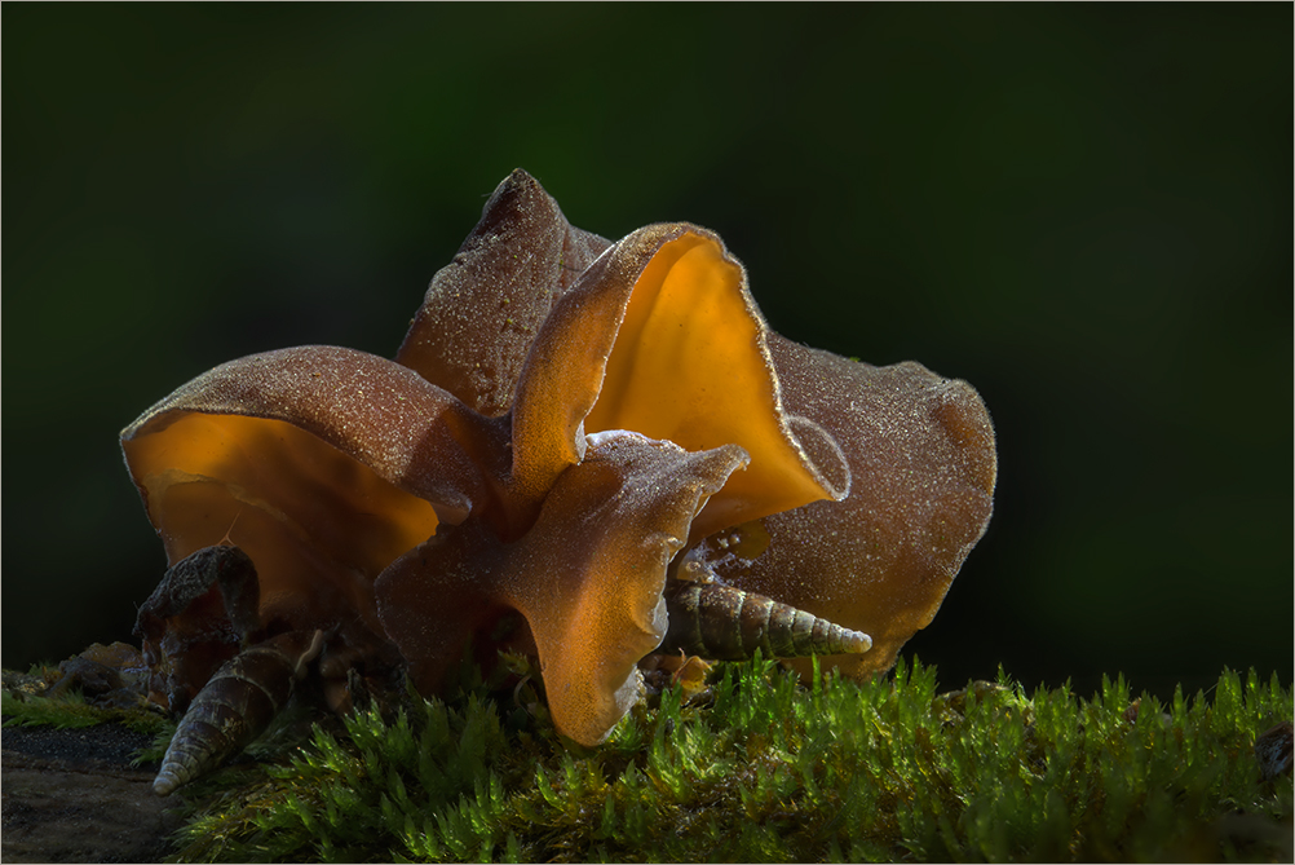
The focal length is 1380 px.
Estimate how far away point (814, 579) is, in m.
0.094
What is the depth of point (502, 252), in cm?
10.0
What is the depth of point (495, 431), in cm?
8.8
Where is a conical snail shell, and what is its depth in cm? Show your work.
Location: (748, 625)
Opposite edges: (668, 612), (870, 645)
Size in the image = sqrt((870 - 668)**2 + (645 - 612)**2) = 205 px
True size ~ 1.2 cm
Depth = focal length * true size / size in the image = 1380 * 1.2 / 205 = 8.1 cm
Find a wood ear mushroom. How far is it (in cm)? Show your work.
Location: (549, 489)
Opposite edges: (160, 528), (990, 437)
Size in the image = sqrt((990 - 160)**2 + (528 - 437)**2) = 835 px
True size ~ 5.3 cm
Depth = focal length * true size / size in the image = 1380 * 5.3 / 835 = 8.8 cm
